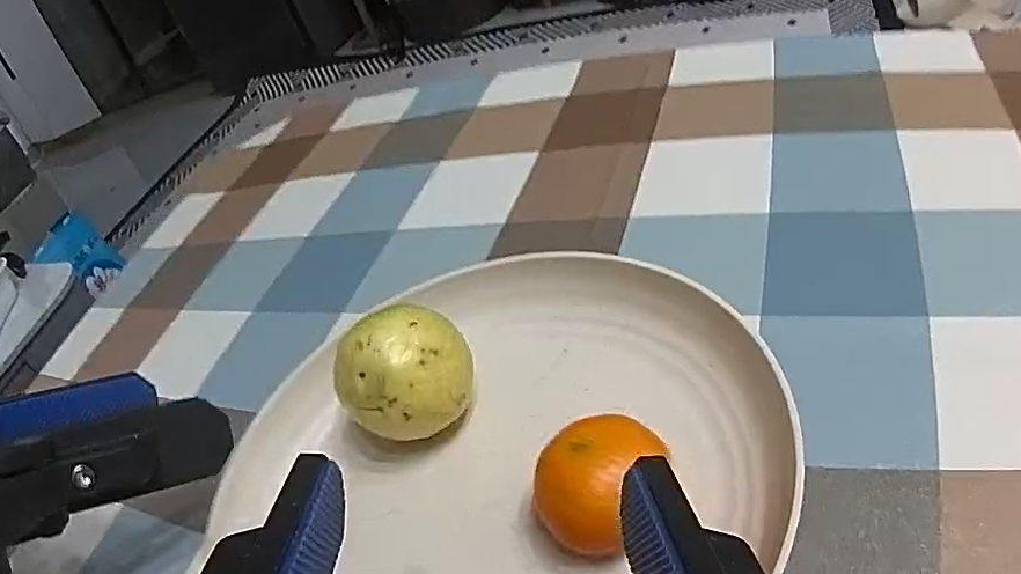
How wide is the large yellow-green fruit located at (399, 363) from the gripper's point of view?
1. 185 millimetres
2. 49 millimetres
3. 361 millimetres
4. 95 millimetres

2

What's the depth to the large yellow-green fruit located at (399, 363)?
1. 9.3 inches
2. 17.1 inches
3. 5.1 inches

1

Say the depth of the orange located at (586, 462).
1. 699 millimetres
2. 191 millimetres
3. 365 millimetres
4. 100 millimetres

2

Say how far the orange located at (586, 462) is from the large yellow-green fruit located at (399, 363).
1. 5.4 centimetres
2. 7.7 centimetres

2

